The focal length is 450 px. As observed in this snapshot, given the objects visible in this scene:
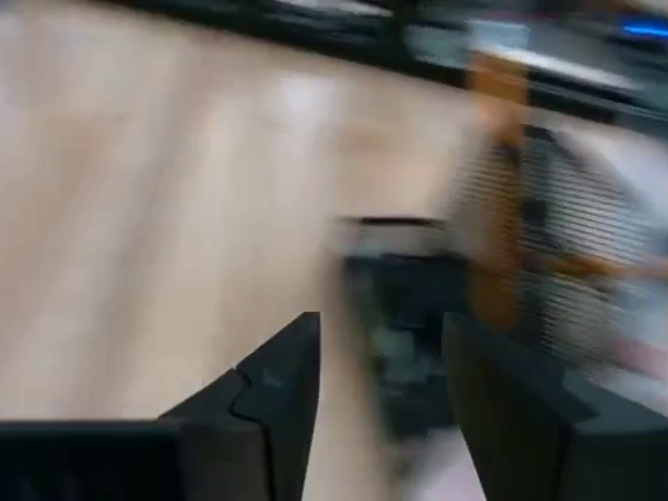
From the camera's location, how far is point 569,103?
50.1 cm

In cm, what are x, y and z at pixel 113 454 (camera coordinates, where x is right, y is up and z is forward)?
(-1.7, -1.6, 3.4)

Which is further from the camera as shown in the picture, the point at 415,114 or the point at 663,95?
the point at 663,95

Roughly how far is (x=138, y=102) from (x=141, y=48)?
0.262ft

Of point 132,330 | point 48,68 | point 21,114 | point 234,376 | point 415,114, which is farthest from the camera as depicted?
point 415,114

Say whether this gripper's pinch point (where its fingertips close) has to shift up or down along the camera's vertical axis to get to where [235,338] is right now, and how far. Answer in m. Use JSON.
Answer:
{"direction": "down", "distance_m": 0.022}

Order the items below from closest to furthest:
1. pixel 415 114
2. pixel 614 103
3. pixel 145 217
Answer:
pixel 145 217, pixel 415 114, pixel 614 103

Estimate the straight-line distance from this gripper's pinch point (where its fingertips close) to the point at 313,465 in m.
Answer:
0.10

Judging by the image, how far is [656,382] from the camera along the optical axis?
26.3 cm

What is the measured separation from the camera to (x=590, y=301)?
0.18 meters

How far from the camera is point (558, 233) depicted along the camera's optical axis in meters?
0.18

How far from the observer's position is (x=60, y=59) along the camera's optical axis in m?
0.32

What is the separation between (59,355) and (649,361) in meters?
0.32

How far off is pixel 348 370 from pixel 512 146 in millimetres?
127

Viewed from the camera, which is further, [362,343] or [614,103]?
[614,103]

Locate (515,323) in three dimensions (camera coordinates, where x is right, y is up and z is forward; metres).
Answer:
(0.077, -0.031, 0.189)

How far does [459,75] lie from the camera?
47.0 centimetres

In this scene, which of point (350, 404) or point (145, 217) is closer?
point (350, 404)

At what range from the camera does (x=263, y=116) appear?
13.43 inches

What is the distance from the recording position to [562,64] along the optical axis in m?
0.57

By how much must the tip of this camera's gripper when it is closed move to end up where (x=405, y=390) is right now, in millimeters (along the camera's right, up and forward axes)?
(20, -42, 87)

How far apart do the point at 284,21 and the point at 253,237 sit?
0.28 m

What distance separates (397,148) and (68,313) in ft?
0.85

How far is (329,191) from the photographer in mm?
301

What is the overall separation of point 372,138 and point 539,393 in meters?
0.32

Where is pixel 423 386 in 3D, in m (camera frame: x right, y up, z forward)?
(0.040, -0.061, 0.199)

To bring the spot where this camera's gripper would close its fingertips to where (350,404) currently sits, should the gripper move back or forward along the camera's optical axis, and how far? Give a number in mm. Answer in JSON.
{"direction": "forward", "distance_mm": 95}
